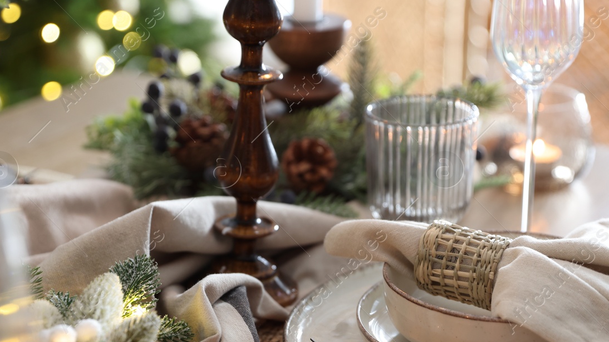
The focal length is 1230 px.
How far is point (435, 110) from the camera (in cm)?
115.9
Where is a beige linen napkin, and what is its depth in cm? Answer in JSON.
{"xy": [596, 305], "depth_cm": 80.8}
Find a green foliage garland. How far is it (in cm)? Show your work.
Location: (283, 132)
Edge pixels: (90, 146), (500, 100)
Size in the image = sqrt((500 - 90)^2 + (146 - 100)^2) = 413 px
Physical size: about 43.7 cm
Distance from the camera = focal length * physical size / size in the image = 1230 * 43.7 / 413 = 130.1 cm
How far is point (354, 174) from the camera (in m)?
1.286
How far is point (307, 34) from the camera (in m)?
1.275
